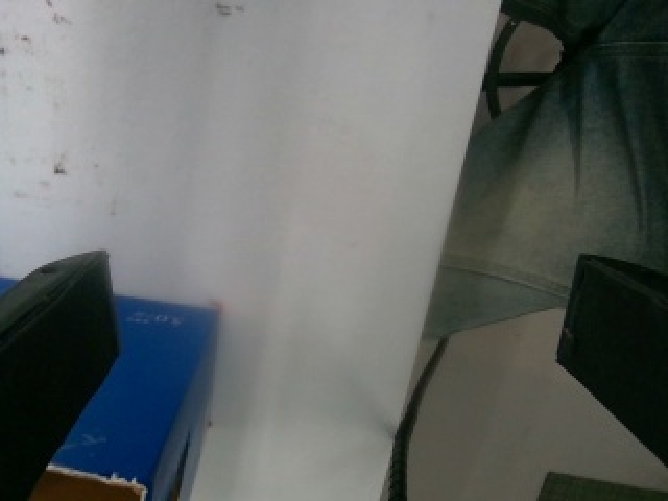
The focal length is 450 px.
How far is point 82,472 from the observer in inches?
6.00

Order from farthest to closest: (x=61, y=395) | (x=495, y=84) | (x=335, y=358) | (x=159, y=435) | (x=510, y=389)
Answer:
(x=510, y=389), (x=495, y=84), (x=335, y=358), (x=159, y=435), (x=61, y=395)

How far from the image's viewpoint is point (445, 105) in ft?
0.939

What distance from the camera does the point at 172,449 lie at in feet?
0.633

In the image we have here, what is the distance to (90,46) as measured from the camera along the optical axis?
0.843 ft

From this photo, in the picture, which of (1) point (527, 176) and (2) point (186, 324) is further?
(1) point (527, 176)

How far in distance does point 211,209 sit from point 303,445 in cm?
19.1

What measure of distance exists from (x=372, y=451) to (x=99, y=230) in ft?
0.840

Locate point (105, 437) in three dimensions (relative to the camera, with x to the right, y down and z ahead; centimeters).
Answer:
(-9.1, 7.5, 17.1)

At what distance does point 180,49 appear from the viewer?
26.3 cm

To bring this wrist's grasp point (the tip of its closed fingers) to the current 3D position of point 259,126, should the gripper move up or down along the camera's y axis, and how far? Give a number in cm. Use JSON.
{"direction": "up", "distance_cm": 8.4}

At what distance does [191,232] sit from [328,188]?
0.095 metres

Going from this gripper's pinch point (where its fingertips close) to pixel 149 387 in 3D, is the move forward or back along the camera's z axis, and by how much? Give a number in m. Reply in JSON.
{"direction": "forward", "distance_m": 0.097}

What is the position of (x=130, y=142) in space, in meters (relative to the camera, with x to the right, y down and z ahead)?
(-0.128, -0.068, 0.273)

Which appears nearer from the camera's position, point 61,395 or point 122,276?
point 61,395

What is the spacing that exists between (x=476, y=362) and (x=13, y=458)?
42.26 inches

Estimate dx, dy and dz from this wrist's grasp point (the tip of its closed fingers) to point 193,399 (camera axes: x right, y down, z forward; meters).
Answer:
(-0.074, 0.073, 0.120)

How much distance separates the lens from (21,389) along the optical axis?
0.202ft

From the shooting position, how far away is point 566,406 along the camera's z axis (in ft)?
3.628

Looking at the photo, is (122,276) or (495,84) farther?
(495,84)

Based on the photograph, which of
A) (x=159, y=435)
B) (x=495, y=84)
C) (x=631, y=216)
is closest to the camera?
(x=159, y=435)

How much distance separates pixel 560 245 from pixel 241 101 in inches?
11.89

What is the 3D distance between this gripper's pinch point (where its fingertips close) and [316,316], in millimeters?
206

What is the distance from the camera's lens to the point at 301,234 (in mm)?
299

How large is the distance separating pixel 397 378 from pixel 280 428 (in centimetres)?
9.5

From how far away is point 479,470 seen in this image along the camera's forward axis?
44.73 inches

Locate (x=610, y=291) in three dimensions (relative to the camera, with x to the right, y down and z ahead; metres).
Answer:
(0.049, 0.007, 0.085)
